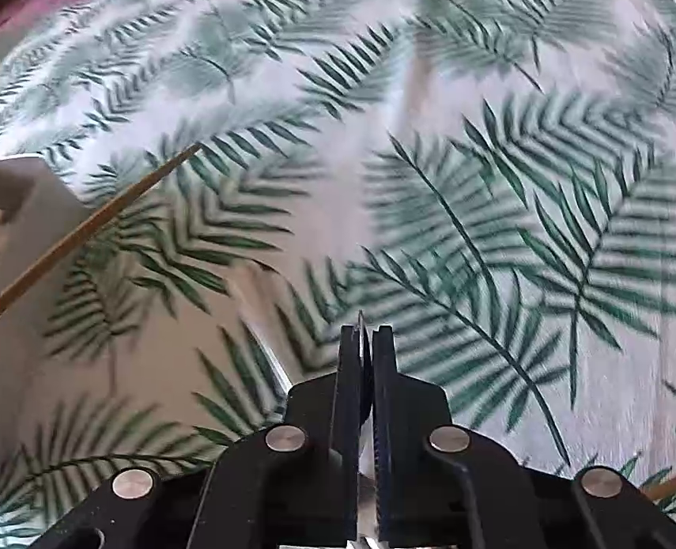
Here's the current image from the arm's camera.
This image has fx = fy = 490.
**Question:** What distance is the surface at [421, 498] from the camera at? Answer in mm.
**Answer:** About 74 mm.

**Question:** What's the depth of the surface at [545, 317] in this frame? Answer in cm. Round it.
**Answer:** About 19 cm.

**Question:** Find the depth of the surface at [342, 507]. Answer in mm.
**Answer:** About 72 mm.

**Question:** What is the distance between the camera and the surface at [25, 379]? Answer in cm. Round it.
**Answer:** About 23 cm.

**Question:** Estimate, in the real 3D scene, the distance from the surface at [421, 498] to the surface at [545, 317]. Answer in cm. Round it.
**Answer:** About 14 cm.

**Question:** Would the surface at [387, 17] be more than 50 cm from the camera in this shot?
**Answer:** No.

